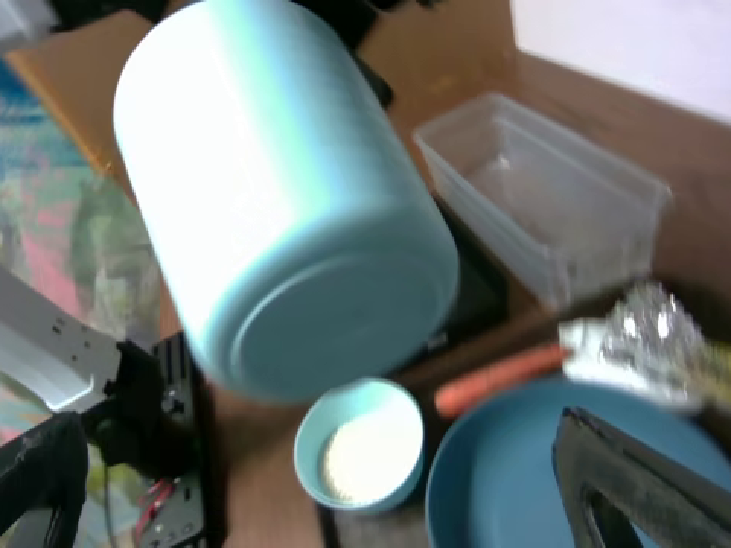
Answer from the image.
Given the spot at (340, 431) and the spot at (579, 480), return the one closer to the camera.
The spot at (579, 480), it seems.
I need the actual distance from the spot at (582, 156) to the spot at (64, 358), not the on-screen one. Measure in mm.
557 millimetres or so.
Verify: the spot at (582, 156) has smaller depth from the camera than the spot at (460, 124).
Yes.
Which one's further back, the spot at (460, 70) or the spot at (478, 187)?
Looks like the spot at (460, 70).
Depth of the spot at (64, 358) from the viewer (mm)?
The spot at (64, 358) sits about 387 millimetres away.
